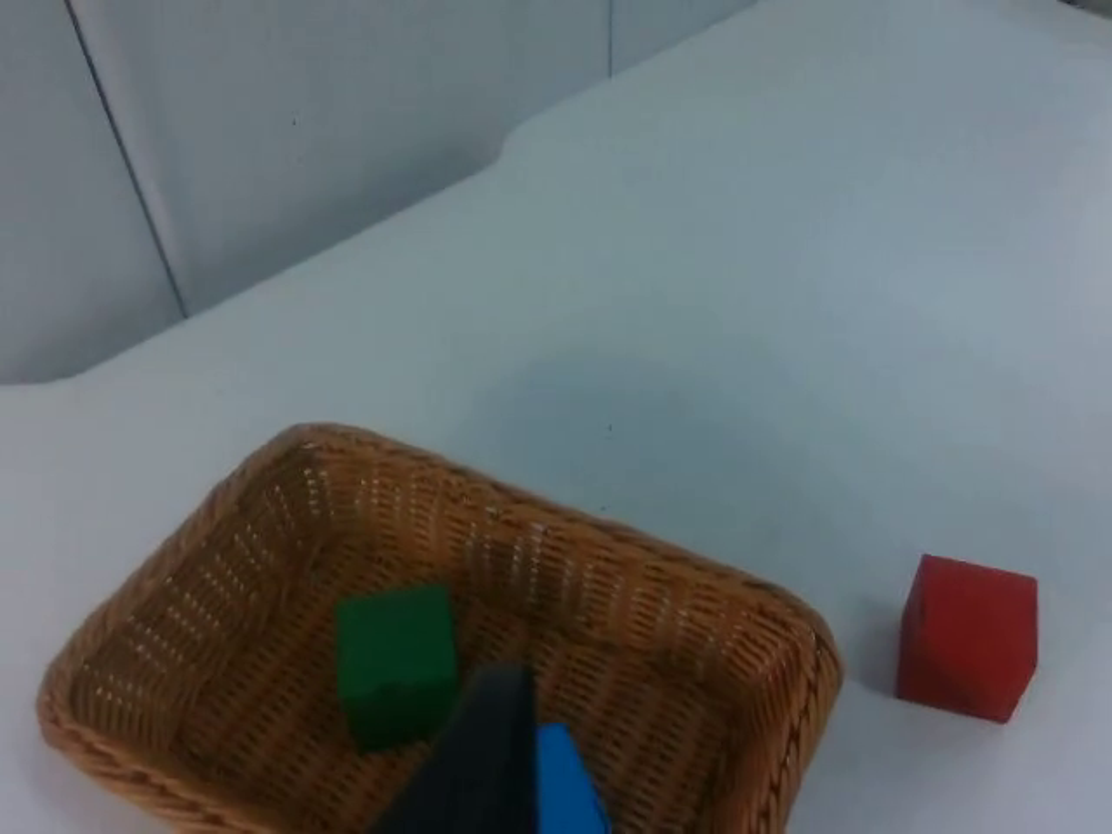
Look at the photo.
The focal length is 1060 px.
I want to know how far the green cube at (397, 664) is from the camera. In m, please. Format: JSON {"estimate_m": 0.443}
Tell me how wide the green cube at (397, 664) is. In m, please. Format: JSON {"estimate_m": 0.050}
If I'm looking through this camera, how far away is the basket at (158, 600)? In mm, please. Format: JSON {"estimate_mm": 478}
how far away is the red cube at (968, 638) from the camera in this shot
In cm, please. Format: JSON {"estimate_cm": 45.8}
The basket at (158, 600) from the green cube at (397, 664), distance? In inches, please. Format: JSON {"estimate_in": 4.7}
